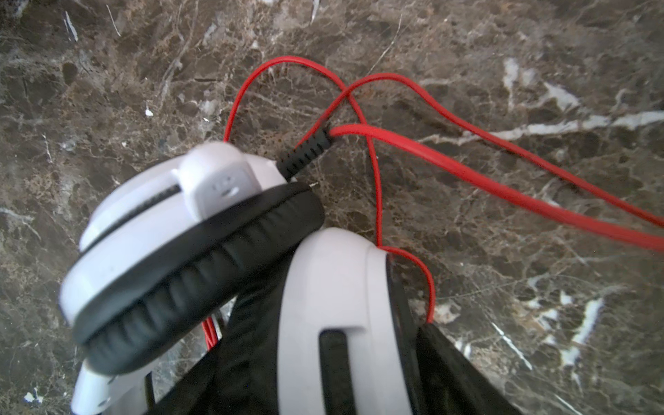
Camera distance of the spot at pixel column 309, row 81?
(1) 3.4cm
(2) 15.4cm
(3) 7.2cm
(2) 15.4cm
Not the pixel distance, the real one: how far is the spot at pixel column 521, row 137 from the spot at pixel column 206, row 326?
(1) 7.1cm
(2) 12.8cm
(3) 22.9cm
(3) 22.9cm
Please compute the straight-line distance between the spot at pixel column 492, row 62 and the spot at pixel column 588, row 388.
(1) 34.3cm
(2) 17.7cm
(2) 17.7cm
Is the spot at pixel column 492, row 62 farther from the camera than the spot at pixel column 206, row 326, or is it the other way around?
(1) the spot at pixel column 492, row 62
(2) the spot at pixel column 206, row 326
(2) the spot at pixel column 206, row 326
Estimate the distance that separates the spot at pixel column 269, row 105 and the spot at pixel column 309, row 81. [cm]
3.1cm
